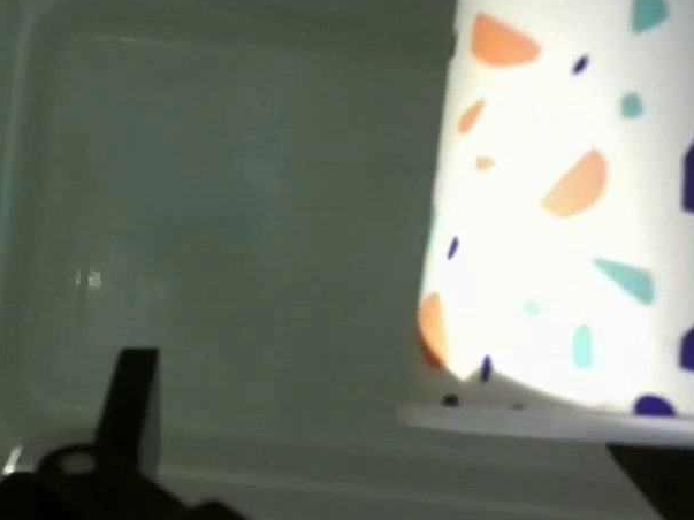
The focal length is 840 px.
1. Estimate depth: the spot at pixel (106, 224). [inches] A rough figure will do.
14 in
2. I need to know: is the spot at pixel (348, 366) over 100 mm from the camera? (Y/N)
Y
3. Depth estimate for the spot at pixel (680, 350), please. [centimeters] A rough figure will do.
12 cm
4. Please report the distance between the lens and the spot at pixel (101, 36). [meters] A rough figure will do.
0.34 m
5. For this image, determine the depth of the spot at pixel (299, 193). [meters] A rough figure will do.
0.36 m
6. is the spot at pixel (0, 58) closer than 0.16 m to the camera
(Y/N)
N
